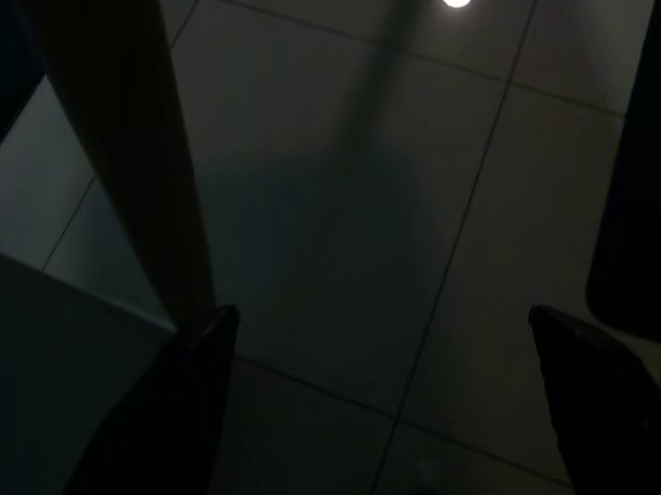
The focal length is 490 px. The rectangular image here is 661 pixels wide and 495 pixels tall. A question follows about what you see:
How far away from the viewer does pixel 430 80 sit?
0.84m

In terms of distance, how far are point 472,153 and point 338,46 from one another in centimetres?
30.5

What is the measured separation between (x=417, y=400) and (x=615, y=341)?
2.047ft

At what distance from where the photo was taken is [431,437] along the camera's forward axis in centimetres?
64.9

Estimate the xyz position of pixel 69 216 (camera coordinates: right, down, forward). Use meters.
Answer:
(-0.428, -0.050, 0.813)

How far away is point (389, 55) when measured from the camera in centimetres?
85.9

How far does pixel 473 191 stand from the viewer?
0.77 metres

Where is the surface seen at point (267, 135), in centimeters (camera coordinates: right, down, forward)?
(-10.4, -18.8, 82.6)

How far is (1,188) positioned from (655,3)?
3.882ft

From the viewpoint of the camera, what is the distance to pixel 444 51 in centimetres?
85.5

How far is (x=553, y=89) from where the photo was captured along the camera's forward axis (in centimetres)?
82.0

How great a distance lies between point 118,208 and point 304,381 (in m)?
0.47

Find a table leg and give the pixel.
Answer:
(156, 141)

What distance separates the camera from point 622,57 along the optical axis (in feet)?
2.71

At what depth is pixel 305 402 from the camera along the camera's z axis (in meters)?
0.67
